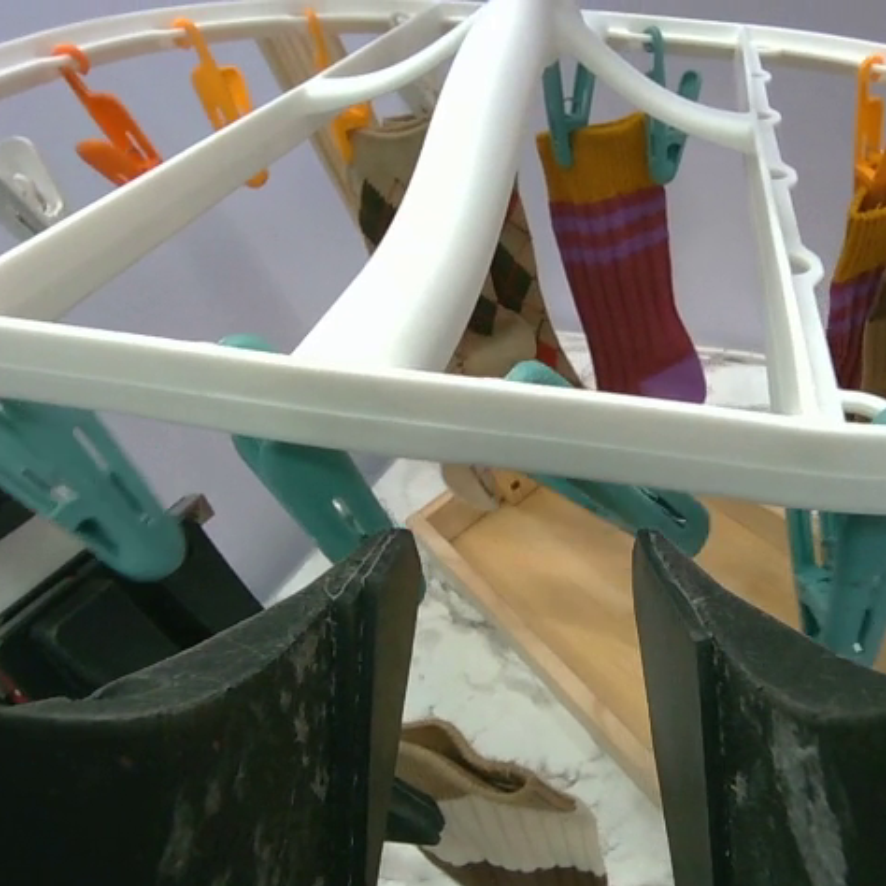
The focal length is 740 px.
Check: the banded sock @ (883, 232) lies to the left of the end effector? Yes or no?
no
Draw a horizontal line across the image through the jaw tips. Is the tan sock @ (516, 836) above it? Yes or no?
No.
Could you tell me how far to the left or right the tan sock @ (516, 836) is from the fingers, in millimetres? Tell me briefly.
Around 4 millimetres to the left.
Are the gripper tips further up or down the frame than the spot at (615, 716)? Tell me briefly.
The gripper tips are further up in the frame.
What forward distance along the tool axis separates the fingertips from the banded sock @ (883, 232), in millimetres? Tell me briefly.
About 213 millimetres.
